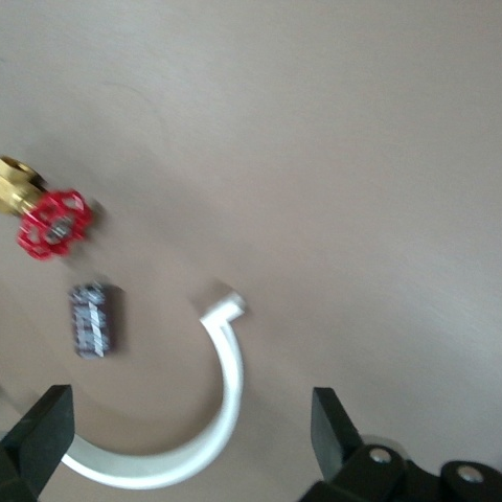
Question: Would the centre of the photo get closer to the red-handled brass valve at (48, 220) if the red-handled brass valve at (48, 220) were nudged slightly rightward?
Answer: yes

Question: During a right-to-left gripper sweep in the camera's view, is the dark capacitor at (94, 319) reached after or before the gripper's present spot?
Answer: after

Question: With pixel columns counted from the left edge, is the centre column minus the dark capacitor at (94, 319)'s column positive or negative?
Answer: positive

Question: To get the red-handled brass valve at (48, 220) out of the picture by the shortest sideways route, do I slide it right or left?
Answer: left

